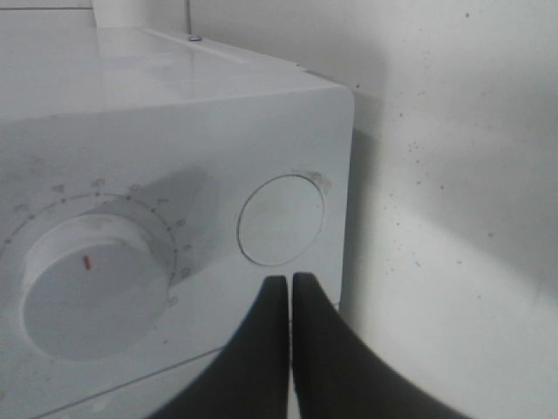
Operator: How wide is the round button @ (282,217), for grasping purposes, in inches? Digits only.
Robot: 1.4
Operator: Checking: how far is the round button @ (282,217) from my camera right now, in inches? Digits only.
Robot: 6.1
